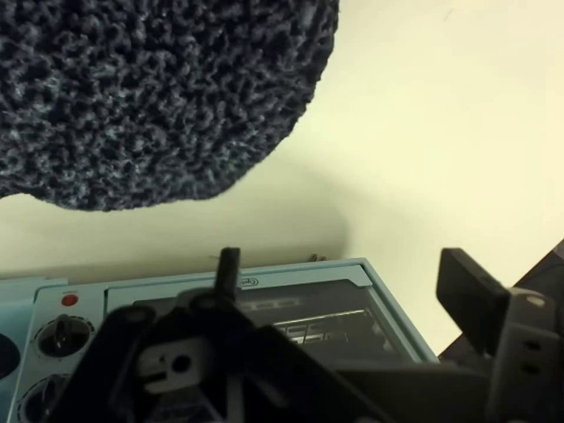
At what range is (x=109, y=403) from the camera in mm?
81

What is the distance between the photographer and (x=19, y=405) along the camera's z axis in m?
0.27

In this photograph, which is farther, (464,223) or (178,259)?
(464,223)

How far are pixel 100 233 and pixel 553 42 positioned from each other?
439 millimetres

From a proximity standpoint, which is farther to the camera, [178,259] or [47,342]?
[178,259]

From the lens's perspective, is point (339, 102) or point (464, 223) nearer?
point (339, 102)

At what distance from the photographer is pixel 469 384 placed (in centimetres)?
9.4

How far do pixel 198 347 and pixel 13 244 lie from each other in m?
0.32

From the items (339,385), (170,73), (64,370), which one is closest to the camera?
(339,385)

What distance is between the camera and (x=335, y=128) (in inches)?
15.27

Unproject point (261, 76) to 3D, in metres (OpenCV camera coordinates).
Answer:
(-0.011, -0.070, 0.225)

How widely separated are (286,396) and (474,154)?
431 millimetres

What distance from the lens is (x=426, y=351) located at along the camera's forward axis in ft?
1.18

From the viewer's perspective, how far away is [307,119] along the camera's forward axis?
1.226ft

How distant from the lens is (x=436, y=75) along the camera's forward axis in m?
0.39

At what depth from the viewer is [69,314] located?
339 mm

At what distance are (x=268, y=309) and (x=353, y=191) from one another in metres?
0.15

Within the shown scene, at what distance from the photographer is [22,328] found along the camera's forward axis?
1.179 feet

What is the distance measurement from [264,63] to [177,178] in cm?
9.2

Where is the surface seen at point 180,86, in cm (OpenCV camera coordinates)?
(-5.5, -6.7, 22.9)

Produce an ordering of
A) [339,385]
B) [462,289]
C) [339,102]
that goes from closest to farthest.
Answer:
[339,385] → [462,289] → [339,102]

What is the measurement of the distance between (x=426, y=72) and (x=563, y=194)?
0.28m

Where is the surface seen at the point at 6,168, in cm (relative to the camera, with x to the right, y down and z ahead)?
(-15.3, -2.4, 23.1)
